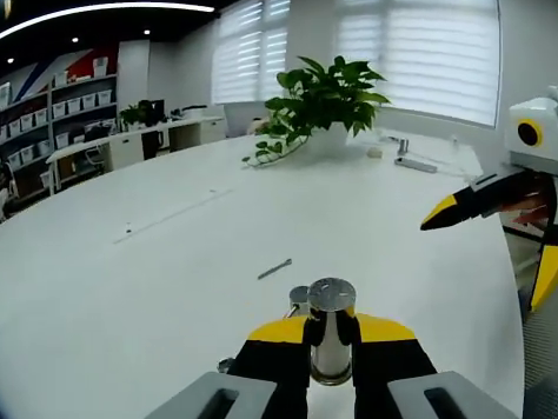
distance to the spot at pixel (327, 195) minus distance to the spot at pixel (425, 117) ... -53 inches
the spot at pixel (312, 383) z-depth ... 6 inches
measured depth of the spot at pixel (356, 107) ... 29 inches
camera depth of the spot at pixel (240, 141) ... 46 inches
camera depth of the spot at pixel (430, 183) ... 23 inches
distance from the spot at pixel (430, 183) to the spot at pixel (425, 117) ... 68 inches
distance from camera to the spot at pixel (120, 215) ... 18 inches
